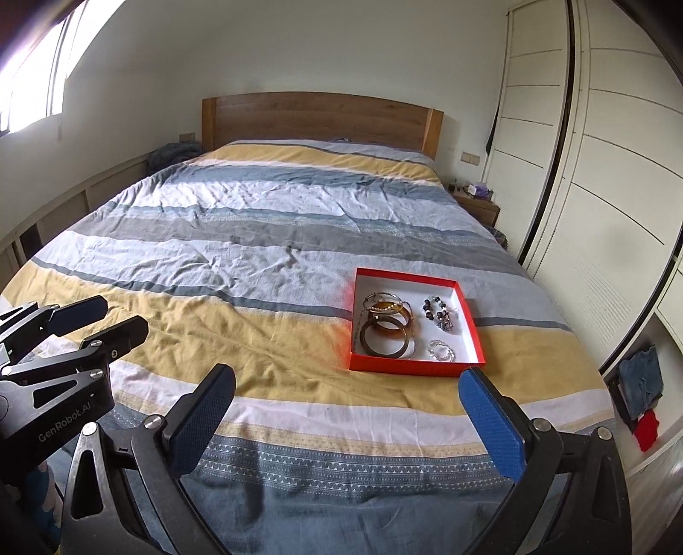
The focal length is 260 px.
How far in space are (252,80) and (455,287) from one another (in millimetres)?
2065

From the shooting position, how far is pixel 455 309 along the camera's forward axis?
0.481 meters

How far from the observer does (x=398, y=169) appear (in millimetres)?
1454

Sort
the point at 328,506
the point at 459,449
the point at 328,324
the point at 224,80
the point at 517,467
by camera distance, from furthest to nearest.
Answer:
1. the point at 224,80
2. the point at 328,324
3. the point at 459,449
4. the point at 328,506
5. the point at 517,467

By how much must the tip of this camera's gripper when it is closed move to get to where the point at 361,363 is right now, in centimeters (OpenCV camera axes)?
(1.7, 6.1, 21.9)

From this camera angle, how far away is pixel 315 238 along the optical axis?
0.651 metres

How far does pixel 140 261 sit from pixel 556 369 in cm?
92.5

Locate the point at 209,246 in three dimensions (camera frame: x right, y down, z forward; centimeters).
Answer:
(-33.0, -10.5, 56.1)

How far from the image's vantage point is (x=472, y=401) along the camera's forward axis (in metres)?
0.094

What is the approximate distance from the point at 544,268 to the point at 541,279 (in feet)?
0.230

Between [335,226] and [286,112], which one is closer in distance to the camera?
[335,226]

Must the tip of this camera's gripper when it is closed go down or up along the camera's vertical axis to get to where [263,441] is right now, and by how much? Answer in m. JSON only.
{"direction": "down", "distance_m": 0.132}

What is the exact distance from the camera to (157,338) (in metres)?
0.332

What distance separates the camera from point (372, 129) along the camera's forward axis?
5.478ft

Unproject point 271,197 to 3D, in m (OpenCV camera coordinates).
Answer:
(-0.278, -0.341, 0.892)

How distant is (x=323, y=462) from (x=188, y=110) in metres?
2.461

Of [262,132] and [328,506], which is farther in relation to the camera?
[262,132]

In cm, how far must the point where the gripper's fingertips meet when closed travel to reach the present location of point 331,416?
20.3

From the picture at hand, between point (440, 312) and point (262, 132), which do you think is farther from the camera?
point (262, 132)

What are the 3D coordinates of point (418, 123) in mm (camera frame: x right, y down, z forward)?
(530, -1251, 1626)

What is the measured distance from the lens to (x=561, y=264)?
1.079 metres

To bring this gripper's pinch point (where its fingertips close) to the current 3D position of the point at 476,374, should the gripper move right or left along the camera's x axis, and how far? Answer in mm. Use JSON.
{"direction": "right", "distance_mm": 53}

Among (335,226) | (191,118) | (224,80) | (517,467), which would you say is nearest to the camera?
(517,467)

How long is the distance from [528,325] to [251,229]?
2.344 ft

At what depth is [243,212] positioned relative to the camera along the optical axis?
29.81 inches

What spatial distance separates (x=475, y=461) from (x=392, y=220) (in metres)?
0.722

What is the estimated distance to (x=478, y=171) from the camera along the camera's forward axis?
1883mm
